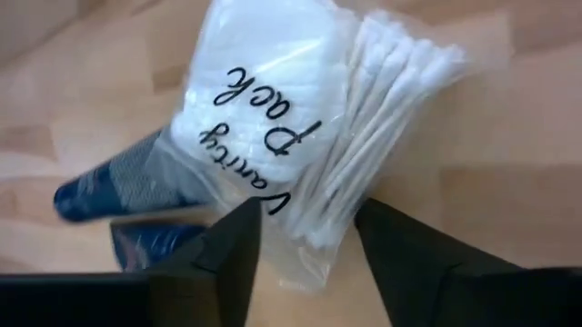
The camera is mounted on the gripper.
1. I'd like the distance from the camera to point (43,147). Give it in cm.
It's 20.8cm away.
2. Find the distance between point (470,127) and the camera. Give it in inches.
Its depth is about 3.3in.
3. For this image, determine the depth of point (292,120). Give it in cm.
Somewhere near 8.9cm.
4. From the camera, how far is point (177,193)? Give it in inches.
It's about 4.6in away.
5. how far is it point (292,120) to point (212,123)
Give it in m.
Straight line: 0.028m.
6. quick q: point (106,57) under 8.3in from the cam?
yes
